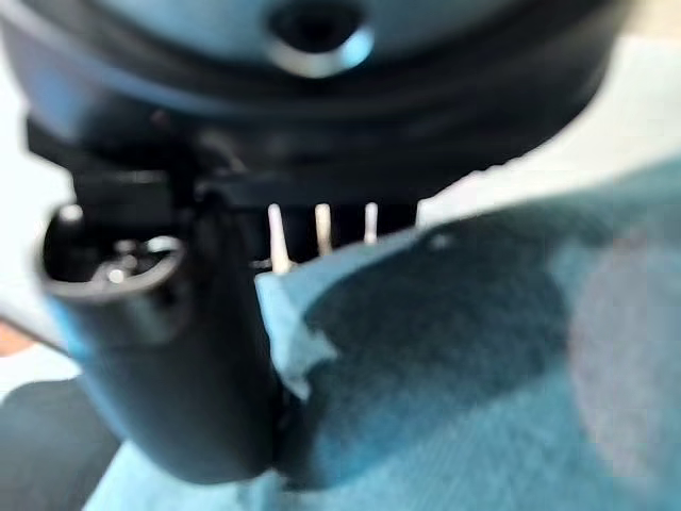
From where the picture was taken, point (571, 226) is about 92 mm away.
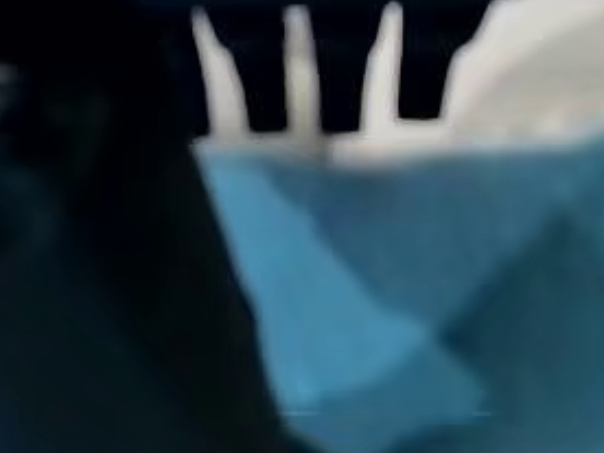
From where the picture was taken, point (88, 305) is about 69 mm away.
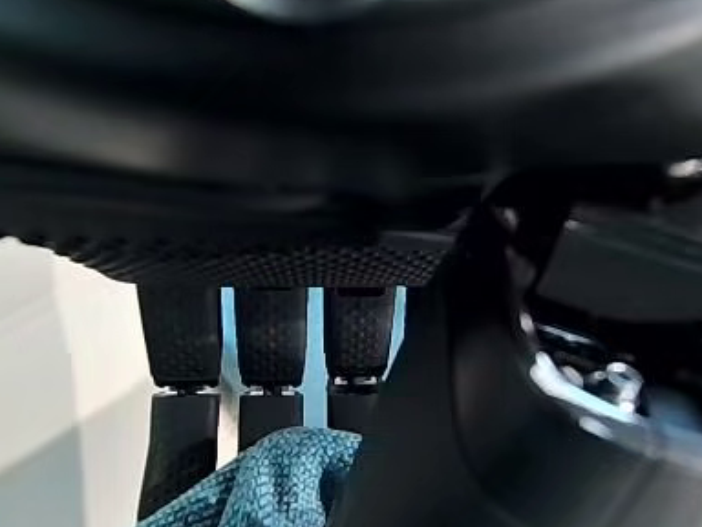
From where the picture was taken, point (66, 225) is about 69 mm away.
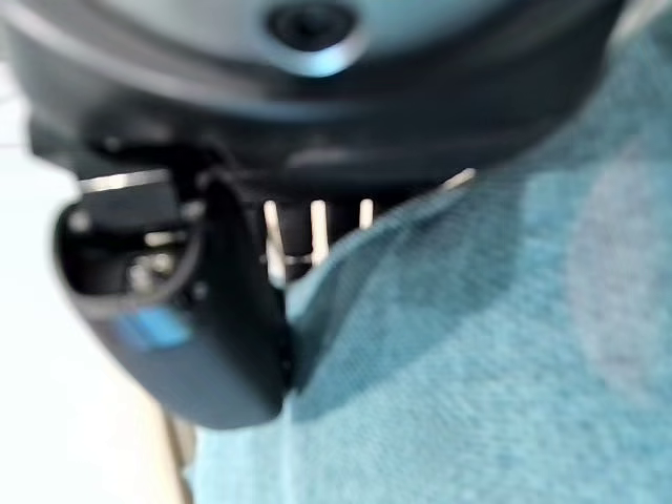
From where the picture was taken, point (614, 427) is about 42 mm away.
